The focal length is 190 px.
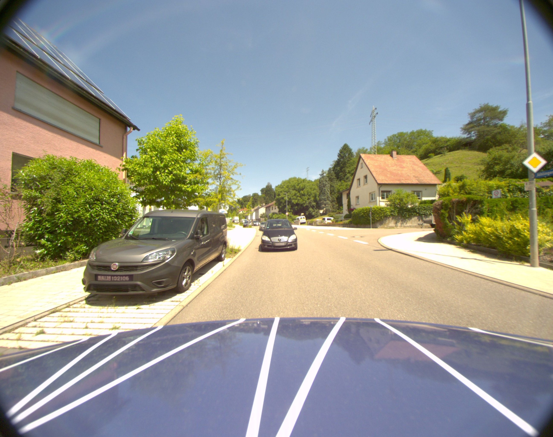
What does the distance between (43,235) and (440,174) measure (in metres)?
57.7

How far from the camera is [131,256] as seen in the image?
357 centimetres

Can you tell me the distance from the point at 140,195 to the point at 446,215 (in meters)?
16.4

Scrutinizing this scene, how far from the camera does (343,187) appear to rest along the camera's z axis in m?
54.2

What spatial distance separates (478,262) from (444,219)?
3617mm

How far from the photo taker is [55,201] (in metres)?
5.39

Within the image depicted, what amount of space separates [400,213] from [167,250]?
2614cm

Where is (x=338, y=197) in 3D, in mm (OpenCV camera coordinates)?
(17348, -6462, 55265)

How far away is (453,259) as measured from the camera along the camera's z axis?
6.98 meters

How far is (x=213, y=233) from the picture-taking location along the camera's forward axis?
599 centimetres

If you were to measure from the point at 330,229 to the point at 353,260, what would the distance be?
18.8 m

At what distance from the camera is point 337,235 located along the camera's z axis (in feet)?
56.8

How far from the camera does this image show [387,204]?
82.0ft

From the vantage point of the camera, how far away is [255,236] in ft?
60.7

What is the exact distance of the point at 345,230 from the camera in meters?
24.5

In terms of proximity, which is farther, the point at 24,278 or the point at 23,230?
the point at 23,230

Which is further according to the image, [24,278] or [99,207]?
[99,207]

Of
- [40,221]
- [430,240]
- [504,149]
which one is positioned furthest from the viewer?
[504,149]

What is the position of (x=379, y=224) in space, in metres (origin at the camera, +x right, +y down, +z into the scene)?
(12.47, 0.45, 23.90)

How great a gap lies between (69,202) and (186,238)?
3.66 metres

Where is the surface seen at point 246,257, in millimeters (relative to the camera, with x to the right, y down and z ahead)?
(-1428, 1665, 8817)

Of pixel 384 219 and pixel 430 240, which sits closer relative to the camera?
pixel 430 240

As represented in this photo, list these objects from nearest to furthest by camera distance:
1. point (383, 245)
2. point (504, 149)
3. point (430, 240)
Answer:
point (383, 245) → point (430, 240) → point (504, 149)
